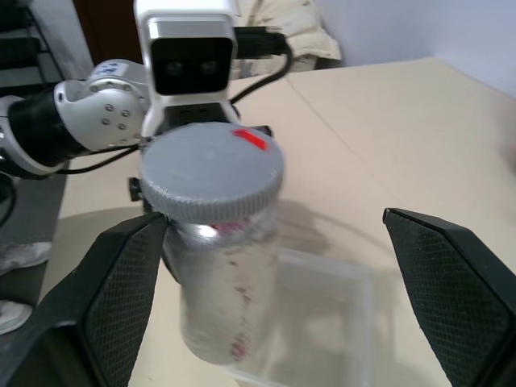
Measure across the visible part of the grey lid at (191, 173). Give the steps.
Actual size ~ 4.4 cm
Edge pixels: (140, 173), (282, 173)
Size in the image = 282 - 140 = 142 px
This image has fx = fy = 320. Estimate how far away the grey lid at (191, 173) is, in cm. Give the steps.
Distance from the camera = focal length * actual size / size in the image = 320 * 4.4 / 142 = 9.9 cm
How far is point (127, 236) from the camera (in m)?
0.075
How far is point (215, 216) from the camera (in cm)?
9.0
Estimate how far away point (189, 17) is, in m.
0.145
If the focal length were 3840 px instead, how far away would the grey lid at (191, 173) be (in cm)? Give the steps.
Distance from the camera = focal length * actual size / size in the image = 3840 * 4.4 / 142 = 119.0 cm
